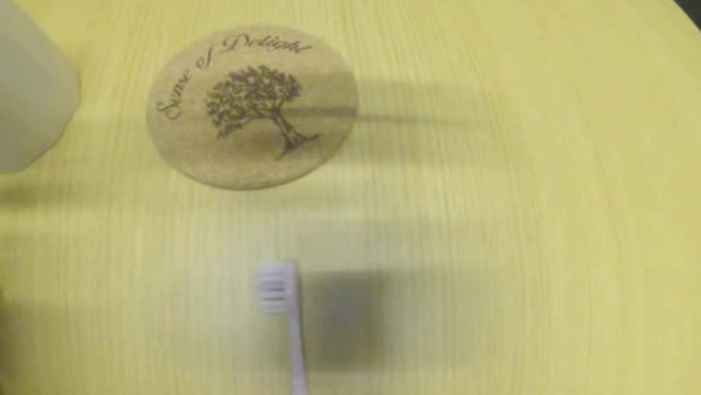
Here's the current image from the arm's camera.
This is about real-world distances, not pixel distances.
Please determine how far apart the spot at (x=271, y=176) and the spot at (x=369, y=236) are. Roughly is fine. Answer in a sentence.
As the crow flies, the spot at (x=271, y=176) to the spot at (x=369, y=236) is 5 centimeters.
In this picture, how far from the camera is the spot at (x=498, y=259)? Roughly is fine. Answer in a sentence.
From the lens, the spot at (x=498, y=259) is about 17 centimeters away.
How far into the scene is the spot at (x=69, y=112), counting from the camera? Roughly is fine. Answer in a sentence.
The distance between the lens and the spot at (x=69, y=112) is 15 centimeters.
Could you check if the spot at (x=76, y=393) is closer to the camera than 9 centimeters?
No
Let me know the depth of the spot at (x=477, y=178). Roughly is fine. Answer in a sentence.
The spot at (x=477, y=178) appears at a camera distance of 18 centimeters.
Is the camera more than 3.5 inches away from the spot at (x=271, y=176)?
Yes
